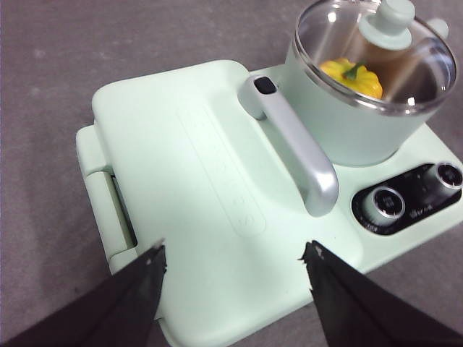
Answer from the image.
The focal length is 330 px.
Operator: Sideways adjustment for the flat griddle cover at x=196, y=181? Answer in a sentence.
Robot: Lining my fingers up with the flat griddle cover takes a sideways move of 3.5 cm to the left.
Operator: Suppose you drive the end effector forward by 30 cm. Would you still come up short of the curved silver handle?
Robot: no
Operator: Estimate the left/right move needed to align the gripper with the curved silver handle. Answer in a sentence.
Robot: Lining my fingers up with the curved silver handle takes a sideways move of 4.6 cm to the right.
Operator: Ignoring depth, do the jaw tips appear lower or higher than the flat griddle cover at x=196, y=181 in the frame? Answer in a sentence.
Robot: In the frame, the jaw tips appear lower than the flat griddle cover at x=196, y=181.
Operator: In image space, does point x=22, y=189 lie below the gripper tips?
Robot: No.
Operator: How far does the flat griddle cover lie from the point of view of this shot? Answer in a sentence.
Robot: From where the picture was taken, the flat griddle cover is about 27.6 cm away.
